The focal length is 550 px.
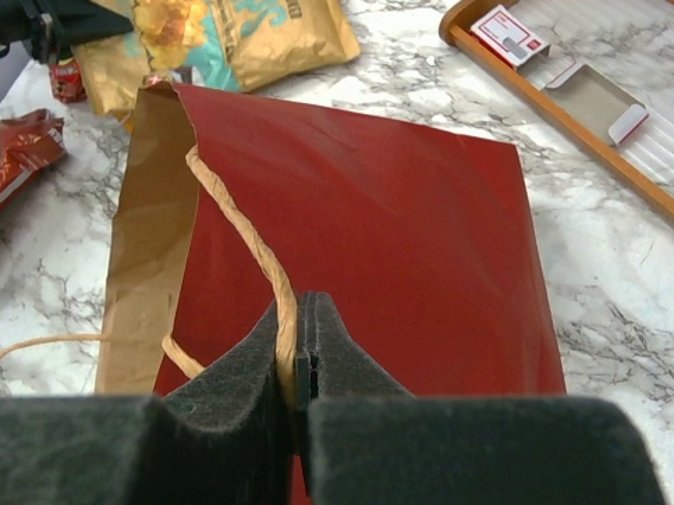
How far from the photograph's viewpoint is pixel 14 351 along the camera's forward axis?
57.2 cm

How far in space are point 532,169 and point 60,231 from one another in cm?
50.9

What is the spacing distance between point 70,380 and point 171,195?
308mm

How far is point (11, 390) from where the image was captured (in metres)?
0.554

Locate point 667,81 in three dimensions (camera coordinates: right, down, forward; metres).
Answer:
(0.281, -0.146, 0.462)

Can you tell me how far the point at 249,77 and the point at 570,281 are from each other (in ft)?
1.198

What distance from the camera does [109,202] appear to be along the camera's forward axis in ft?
2.007

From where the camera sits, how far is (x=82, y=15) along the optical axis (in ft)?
1.752

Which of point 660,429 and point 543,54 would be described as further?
point 543,54

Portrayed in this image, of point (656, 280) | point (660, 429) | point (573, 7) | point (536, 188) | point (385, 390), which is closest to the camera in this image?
point (385, 390)

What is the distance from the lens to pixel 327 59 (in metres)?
0.560

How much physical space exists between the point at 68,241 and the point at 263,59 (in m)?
0.298

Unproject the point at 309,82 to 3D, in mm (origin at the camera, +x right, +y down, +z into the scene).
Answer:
(-30, -184, 588)

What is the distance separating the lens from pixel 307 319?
119mm

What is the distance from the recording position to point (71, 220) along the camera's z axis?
62.0 cm

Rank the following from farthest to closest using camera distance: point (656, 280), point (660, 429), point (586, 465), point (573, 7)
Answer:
point (573, 7)
point (656, 280)
point (660, 429)
point (586, 465)

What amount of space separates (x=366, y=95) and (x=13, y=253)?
0.446 metres

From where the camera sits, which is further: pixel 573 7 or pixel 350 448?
pixel 573 7

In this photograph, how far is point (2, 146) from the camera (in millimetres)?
572

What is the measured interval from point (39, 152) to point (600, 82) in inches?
22.41

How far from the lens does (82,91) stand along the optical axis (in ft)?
2.230

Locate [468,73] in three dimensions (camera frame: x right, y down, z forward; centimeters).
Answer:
(12.8, -17.5, 53.0)

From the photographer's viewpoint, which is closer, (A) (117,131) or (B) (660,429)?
(B) (660,429)
